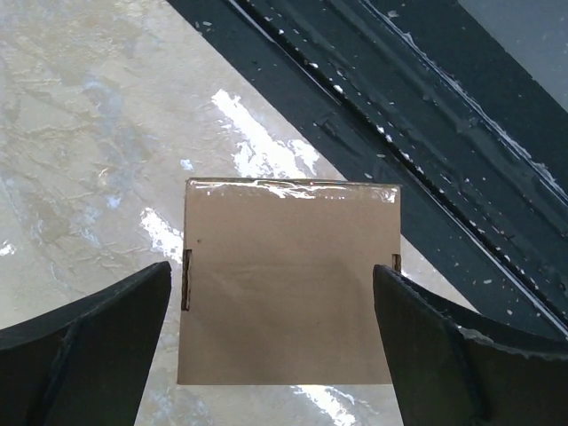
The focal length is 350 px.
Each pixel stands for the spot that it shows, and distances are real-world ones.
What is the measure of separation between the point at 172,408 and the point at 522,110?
0.318 m

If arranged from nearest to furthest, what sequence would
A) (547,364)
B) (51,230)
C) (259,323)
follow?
(547,364) → (259,323) → (51,230)

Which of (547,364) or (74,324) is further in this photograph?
(74,324)

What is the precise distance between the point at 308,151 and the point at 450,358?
0.597 feet

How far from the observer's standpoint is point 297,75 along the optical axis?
0.815 ft

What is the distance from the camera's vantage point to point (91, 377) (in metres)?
0.088

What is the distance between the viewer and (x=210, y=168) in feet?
0.775

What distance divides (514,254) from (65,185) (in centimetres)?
31.3

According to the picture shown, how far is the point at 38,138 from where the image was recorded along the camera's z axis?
229 millimetres

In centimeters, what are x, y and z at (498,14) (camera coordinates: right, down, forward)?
(15.5, -14.9, 25.4)

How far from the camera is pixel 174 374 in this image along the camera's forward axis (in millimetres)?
222

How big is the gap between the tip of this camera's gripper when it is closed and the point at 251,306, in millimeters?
30

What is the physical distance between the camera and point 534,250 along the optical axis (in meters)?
0.245

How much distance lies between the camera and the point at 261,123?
242 millimetres

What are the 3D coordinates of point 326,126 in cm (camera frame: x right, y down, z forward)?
(2.6, -6.4, 24.6)

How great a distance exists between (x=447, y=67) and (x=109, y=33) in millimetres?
241

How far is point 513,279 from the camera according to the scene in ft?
0.808

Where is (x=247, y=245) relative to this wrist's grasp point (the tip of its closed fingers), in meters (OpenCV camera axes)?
(-0.013, -0.010, 0.023)

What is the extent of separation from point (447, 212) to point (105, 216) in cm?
23.7

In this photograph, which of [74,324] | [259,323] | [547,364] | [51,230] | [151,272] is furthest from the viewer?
[51,230]

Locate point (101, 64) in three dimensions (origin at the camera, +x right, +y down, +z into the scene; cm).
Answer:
(-13.0, -10.5, 23.7)

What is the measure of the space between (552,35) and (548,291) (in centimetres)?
19.0

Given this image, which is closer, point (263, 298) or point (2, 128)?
point (263, 298)

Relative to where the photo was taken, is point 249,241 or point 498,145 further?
point 498,145

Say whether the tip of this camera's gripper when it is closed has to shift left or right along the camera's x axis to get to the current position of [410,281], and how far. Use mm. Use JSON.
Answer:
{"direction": "right", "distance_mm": 52}

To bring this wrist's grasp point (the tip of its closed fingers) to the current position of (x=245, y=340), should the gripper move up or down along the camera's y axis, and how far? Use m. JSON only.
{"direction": "down", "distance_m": 0.036}

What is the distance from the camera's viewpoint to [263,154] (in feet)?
0.787
